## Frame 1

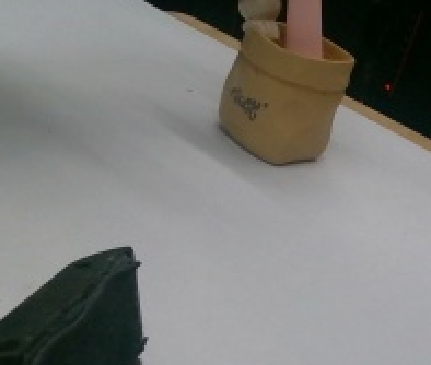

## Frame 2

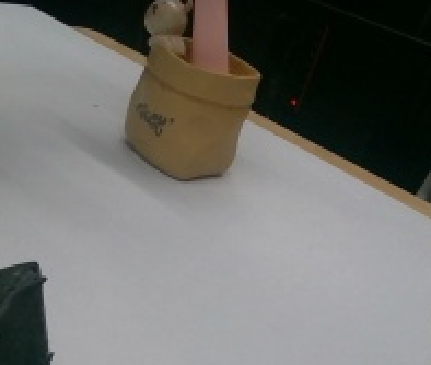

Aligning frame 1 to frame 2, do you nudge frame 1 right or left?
left
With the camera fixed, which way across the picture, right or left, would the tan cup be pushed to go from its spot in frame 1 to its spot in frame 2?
left
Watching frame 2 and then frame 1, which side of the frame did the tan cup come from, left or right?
left
